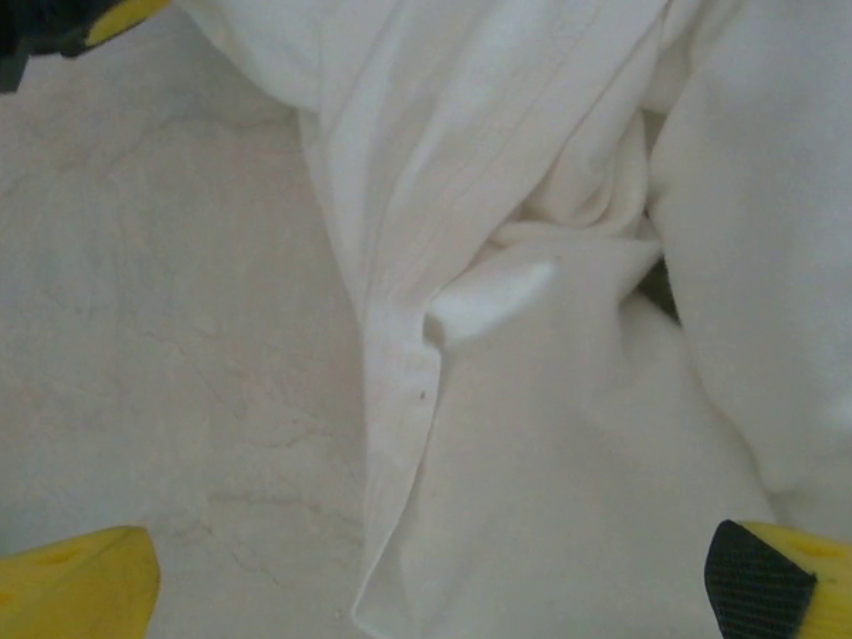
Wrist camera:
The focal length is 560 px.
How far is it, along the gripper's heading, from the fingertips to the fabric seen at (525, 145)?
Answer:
About 92 millimeters.
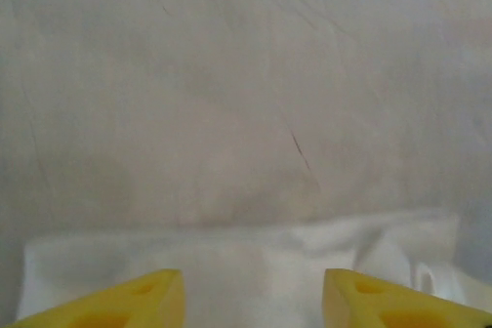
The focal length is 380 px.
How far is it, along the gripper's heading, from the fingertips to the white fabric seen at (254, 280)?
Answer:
About 50 millimeters.
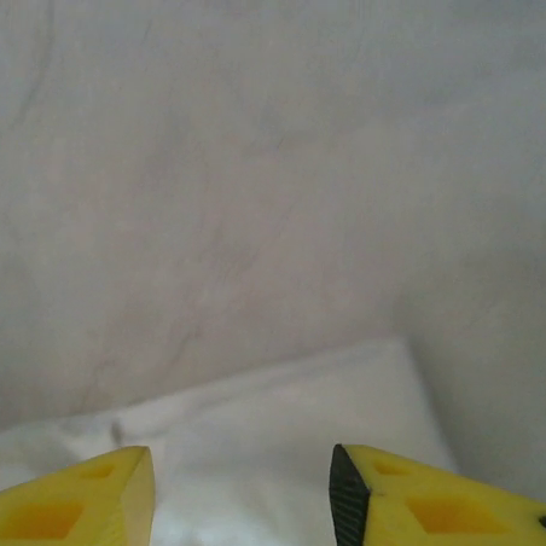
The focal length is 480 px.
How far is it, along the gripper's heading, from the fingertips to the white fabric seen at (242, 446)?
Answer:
About 61 millimeters.
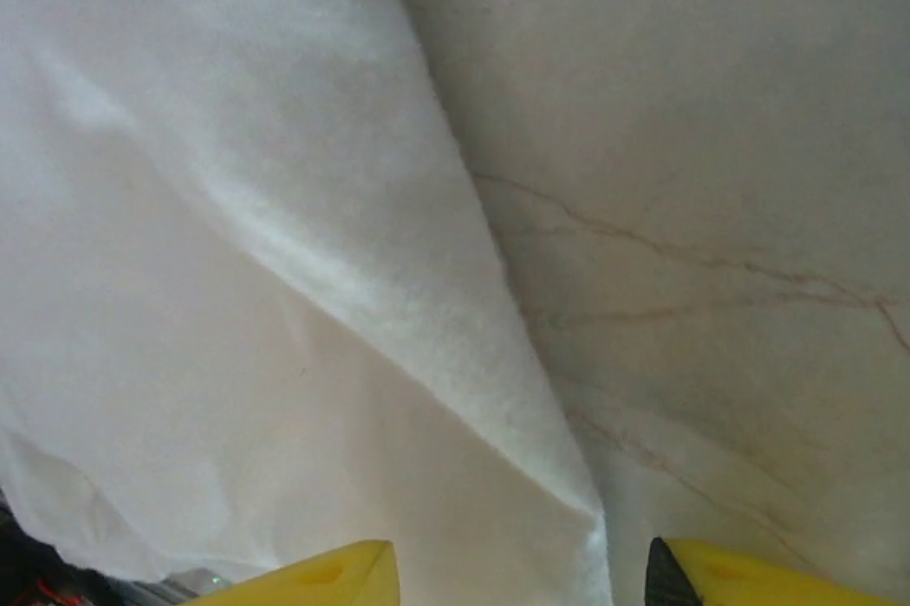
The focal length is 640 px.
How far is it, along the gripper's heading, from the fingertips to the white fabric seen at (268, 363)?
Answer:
About 32 millimeters.
